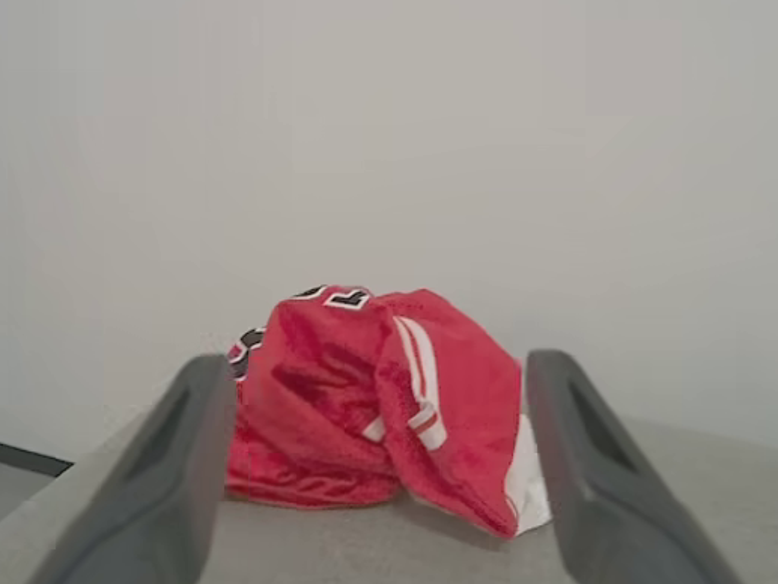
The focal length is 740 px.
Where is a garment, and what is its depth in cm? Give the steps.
Pixel: (375, 375)
Edges: (379, 502), (409, 292)
Apparent size = √((409 - 379)² + (502 - 292)²) = 212 px
Actual size ≈ 11.5 cm
Distance = focal length × actual size / apparent size = 740 × 11.5 / 212 = 40.1 cm
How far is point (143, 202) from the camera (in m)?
0.803
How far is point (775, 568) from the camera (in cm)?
34.8
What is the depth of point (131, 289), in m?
0.847
